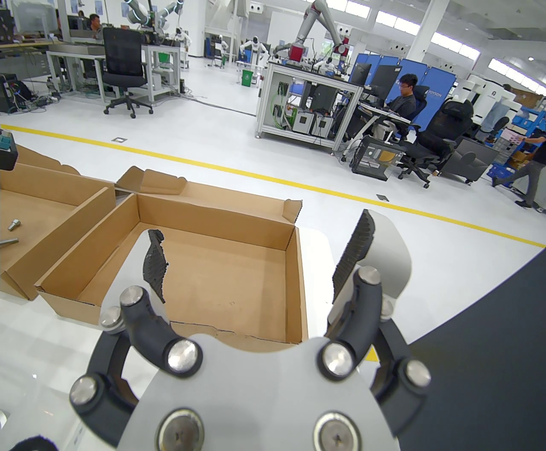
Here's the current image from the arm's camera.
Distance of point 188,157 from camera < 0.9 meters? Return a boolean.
False
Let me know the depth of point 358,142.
262.5 centimeters
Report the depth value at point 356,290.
8.0 centimeters
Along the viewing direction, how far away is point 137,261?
9.6 centimeters
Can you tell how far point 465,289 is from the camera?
138.6 centimeters
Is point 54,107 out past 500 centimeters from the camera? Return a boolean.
False
